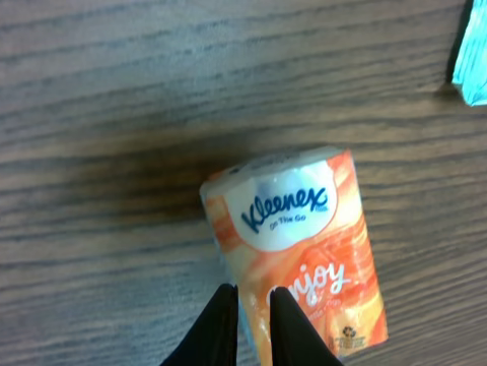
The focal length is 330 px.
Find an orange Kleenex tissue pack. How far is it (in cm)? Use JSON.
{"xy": [282, 201], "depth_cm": 10.3}
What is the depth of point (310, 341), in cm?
6.2
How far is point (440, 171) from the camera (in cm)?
14.5
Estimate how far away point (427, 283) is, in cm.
15.3
